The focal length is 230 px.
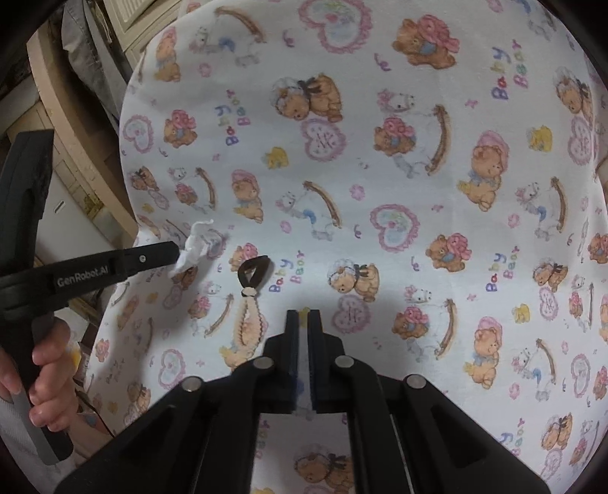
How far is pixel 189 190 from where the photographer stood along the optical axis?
175 millimetres

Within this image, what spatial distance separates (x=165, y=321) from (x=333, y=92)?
22.2 cm

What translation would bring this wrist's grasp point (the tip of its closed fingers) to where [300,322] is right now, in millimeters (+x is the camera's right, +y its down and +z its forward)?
(-2, 9, 26)

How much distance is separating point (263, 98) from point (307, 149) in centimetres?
4.1

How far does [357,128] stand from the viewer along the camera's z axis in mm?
110

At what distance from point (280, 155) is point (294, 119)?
27mm

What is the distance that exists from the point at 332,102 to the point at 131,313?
27.1 centimetres

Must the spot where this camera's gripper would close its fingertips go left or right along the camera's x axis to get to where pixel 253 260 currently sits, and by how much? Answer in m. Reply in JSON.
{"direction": "left", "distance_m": 0.040}

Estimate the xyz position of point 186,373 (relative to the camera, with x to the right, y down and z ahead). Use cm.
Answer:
(-8.9, 9.1, 14.8)

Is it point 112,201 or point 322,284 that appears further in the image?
point 112,201

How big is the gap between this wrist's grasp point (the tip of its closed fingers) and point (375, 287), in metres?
0.06

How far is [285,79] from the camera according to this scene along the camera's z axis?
0.318 feet

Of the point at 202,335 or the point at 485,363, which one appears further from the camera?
the point at 202,335

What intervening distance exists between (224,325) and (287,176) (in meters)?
0.12

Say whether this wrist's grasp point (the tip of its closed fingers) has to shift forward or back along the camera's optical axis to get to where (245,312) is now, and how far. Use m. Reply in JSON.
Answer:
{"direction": "forward", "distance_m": 0.041}

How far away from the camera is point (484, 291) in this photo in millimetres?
127

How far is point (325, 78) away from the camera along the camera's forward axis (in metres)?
0.09

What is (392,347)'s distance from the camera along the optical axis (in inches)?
5.03

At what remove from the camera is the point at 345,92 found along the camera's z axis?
96mm

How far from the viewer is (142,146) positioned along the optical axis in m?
0.14

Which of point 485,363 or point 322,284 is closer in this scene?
point 485,363

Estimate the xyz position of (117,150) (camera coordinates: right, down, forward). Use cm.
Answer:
(-55.4, -31.7, 47.8)

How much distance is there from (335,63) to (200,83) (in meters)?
0.08

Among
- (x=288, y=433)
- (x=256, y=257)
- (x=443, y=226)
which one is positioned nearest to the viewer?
(x=288, y=433)

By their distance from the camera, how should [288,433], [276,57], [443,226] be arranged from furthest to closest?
[443,226]
[288,433]
[276,57]

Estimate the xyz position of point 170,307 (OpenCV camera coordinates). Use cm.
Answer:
(-12.6, 4.9, 19.4)

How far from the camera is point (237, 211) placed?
0.18 m
